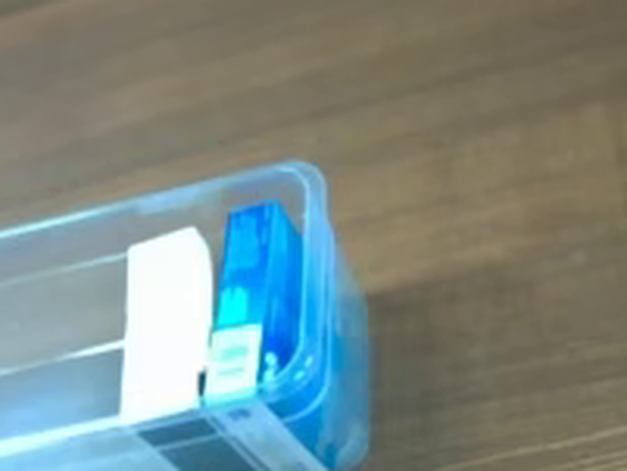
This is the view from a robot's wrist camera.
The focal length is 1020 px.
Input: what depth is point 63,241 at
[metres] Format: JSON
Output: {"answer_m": 0.564}
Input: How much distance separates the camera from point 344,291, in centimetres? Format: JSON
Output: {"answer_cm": 52.1}
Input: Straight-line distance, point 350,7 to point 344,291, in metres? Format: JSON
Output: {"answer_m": 0.295}
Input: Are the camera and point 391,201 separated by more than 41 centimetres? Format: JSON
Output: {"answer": true}
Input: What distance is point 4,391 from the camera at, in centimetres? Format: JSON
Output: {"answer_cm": 63.1}
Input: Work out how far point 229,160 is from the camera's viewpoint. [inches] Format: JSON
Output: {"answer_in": 27.2}
